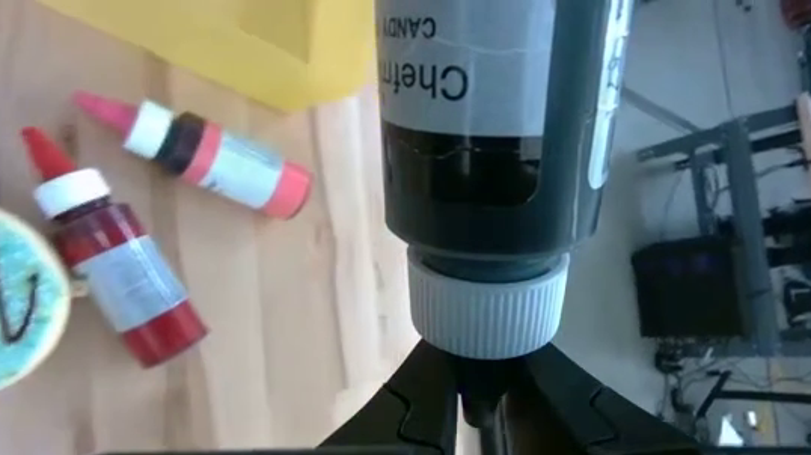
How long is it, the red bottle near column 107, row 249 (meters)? 0.120
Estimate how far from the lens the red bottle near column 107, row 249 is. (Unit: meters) 0.220
